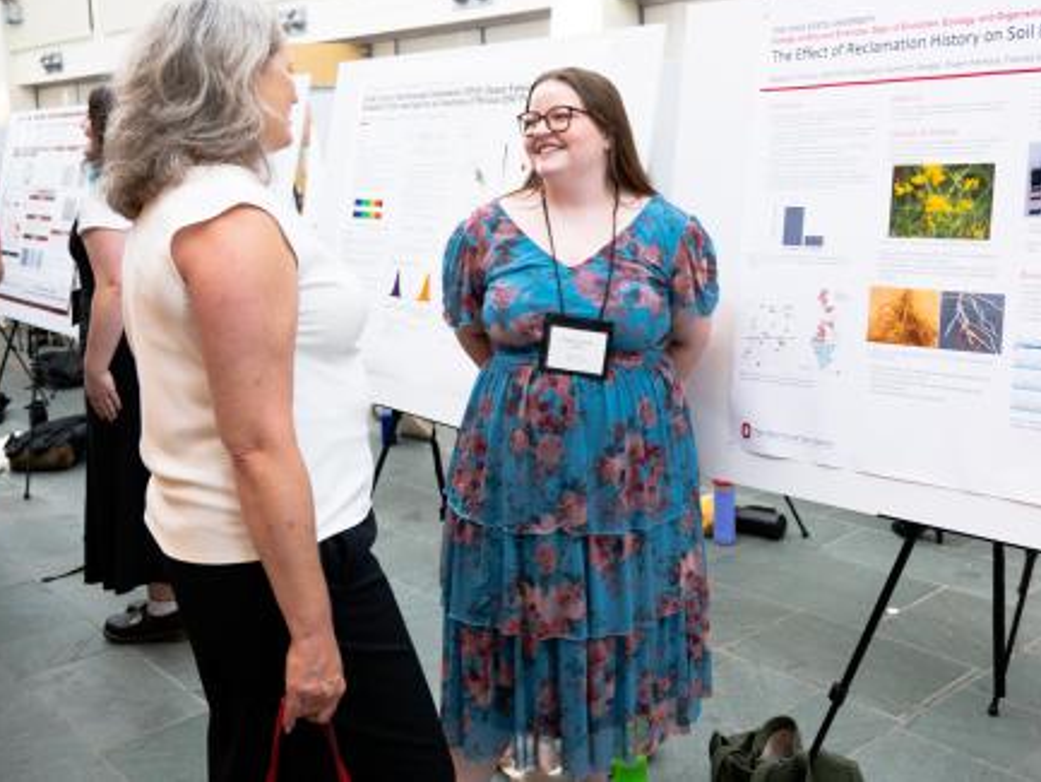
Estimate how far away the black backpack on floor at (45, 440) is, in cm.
502.0
